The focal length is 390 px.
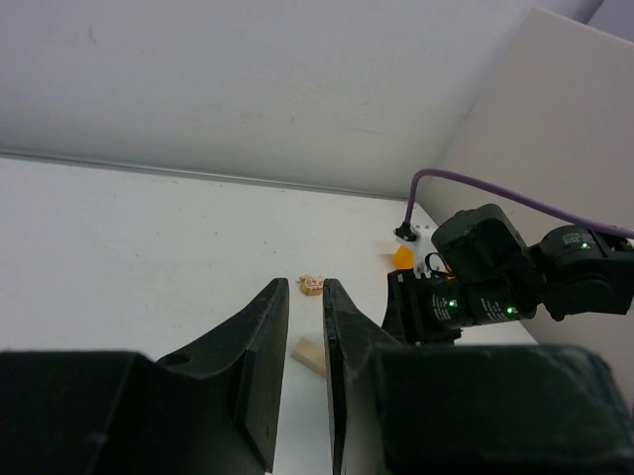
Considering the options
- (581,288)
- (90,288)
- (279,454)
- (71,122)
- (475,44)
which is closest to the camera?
(581,288)

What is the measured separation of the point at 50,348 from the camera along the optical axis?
1.370ft

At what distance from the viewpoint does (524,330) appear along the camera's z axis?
0.81 metres

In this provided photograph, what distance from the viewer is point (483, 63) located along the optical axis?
3.018 feet

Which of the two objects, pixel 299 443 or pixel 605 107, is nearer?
pixel 299 443

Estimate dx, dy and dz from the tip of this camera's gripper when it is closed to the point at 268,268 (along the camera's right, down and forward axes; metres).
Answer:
(-0.078, 0.027, 0.494)

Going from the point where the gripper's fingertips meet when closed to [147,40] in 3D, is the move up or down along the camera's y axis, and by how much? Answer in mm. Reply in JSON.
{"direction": "up", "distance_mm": 348}

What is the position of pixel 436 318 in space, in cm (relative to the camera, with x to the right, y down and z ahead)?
(12.5, 8.1, 41.5)

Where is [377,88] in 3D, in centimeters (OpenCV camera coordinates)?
(12.9, -34.2, 85.5)

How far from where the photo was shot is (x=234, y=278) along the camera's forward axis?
1.959 ft

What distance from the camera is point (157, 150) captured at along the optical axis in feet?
2.48

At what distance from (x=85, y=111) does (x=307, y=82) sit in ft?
1.35

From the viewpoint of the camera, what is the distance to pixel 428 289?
0.42 m

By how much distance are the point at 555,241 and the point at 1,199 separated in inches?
27.40

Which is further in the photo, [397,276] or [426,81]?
[426,81]

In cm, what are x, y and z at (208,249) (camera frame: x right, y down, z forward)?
(-17.9, 1.1, 62.2)

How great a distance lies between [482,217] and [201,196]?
0.53 metres

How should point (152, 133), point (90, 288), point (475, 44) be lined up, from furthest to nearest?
point (475, 44)
point (152, 133)
point (90, 288)

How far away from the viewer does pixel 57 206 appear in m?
0.57

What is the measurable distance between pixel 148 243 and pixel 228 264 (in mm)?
123

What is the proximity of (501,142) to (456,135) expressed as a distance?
5.67 inches

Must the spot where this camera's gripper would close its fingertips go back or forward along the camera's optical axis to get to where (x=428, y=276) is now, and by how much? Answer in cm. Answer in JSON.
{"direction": "forward", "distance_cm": 28.0}

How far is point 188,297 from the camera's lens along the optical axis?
0.54m

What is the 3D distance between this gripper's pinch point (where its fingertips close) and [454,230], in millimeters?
249

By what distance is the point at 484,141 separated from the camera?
96.4 cm

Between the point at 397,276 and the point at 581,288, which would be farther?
the point at 397,276

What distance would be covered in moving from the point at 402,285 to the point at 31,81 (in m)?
0.65
